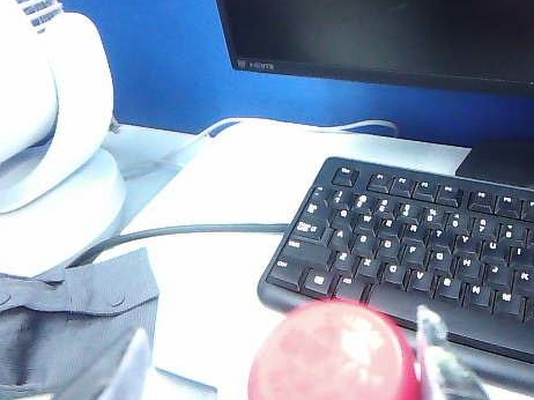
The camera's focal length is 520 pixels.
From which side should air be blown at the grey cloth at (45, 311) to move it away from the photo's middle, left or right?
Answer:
right
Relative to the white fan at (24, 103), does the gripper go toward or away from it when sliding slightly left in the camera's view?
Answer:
toward
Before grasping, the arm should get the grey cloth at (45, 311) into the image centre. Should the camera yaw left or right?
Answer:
left
